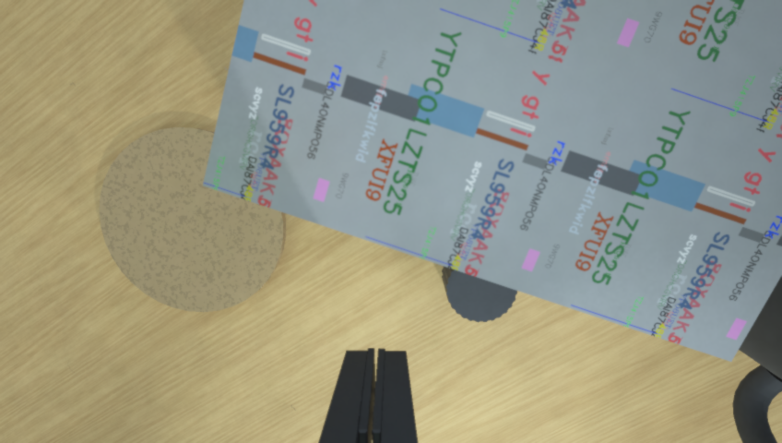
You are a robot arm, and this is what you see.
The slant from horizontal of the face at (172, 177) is 0 degrees.
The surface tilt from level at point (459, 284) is 0 degrees.
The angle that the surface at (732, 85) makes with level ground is 0 degrees.
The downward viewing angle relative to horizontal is 79 degrees.
